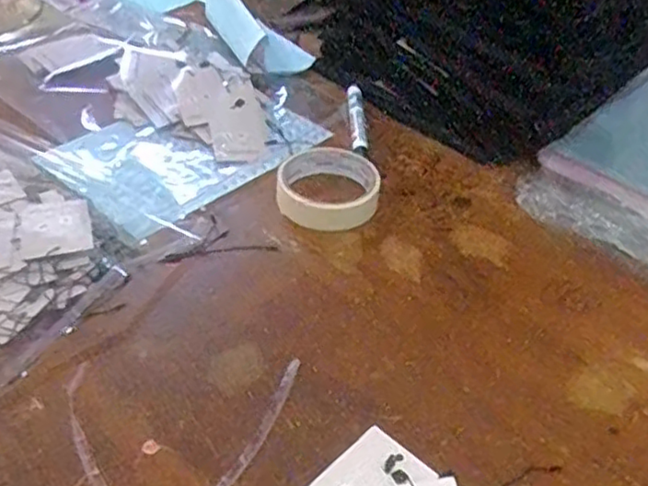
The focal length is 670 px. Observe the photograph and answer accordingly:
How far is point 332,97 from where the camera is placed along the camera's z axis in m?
0.728

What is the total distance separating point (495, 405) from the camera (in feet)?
1.456

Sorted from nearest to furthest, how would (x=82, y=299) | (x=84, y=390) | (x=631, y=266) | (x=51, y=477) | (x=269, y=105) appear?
(x=51, y=477), (x=84, y=390), (x=82, y=299), (x=631, y=266), (x=269, y=105)

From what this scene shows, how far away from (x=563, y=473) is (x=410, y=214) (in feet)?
0.818

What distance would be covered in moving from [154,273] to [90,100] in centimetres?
25.3

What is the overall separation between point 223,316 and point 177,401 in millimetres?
78

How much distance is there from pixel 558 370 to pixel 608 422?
47 millimetres

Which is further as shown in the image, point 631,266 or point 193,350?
point 631,266

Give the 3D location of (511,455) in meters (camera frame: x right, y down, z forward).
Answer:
(0.115, 0.131, 0.415)

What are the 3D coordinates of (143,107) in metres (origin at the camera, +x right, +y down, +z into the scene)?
(-0.177, -0.133, 0.660)

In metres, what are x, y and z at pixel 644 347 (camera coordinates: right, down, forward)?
(0.229, 0.075, 0.482)

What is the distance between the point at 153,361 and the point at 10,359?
0.090m

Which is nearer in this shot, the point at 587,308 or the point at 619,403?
the point at 619,403

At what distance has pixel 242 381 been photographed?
0.447 meters

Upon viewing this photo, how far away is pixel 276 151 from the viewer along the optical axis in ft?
2.079

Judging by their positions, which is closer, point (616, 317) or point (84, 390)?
point (84, 390)

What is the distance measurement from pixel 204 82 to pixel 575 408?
1.515ft

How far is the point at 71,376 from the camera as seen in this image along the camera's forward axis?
1.426ft

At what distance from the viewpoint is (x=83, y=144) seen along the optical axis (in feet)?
2.055

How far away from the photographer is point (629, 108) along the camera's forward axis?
0.707 metres

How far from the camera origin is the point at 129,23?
788 mm

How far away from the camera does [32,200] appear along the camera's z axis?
55.7 cm

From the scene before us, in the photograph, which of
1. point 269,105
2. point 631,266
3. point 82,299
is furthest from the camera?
point 269,105
